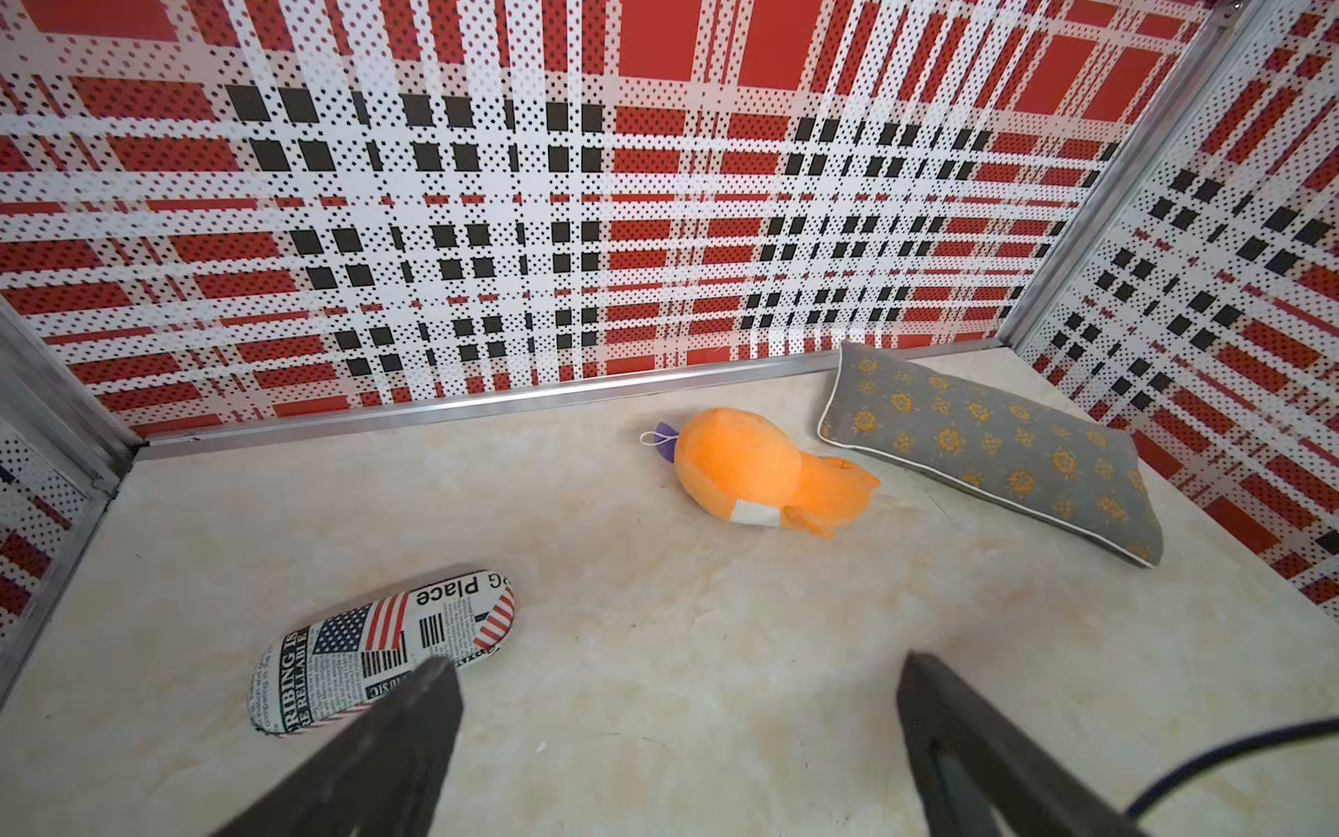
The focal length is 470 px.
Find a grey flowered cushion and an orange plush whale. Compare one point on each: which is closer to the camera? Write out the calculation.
Grey flowered cushion: at (1006, 448), depth ≈ 52.3 cm
Orange plush whale: at (750, 478), depth ≈ 41.2 cm
Depths: 41.2 < 52.3
Answer: orange plush whale
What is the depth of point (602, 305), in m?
0.565
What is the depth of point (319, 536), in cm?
40.3
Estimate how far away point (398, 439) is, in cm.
48.2
